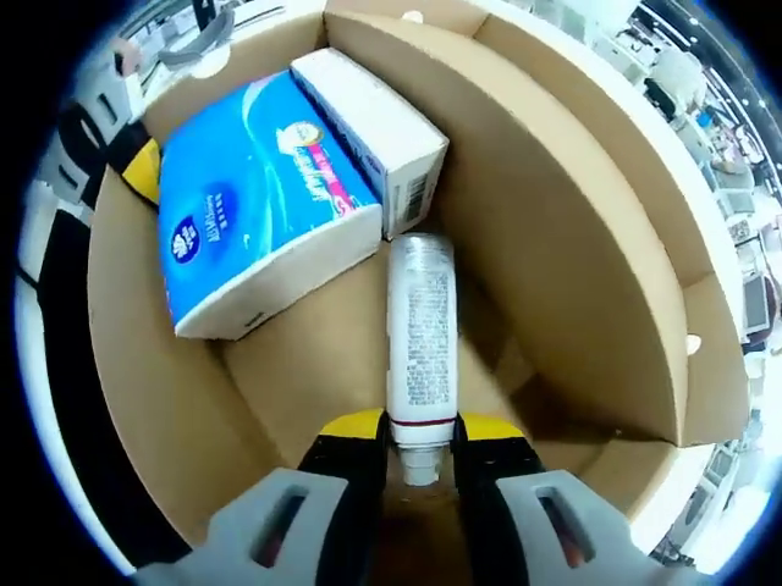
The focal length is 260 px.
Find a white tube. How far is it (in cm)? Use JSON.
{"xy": [419, 330], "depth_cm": 10.1}
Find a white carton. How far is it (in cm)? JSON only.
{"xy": [372, 128], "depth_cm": 8.0}
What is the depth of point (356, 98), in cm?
8.3
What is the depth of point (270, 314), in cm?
11.8
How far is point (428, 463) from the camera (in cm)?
9.7
